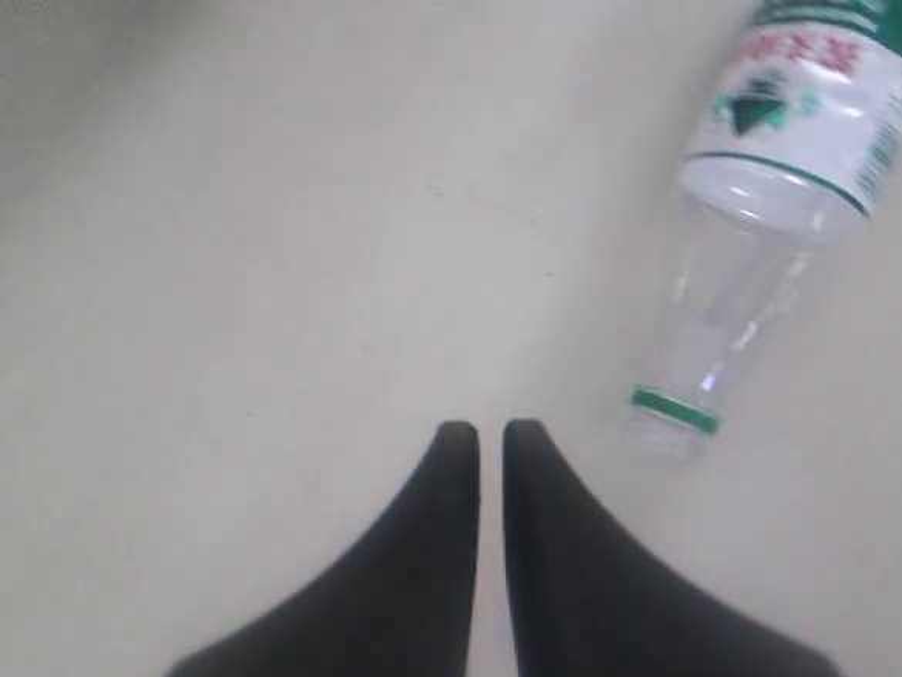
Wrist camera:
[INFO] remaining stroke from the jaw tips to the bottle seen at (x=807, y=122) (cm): 17.0
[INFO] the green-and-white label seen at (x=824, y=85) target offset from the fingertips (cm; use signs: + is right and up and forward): 11.2, 6.0, 17.5
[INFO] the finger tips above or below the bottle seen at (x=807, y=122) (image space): below
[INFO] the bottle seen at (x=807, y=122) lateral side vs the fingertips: right
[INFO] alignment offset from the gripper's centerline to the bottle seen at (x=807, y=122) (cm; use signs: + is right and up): 10.7, 4.8
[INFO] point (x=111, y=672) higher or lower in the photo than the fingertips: lower
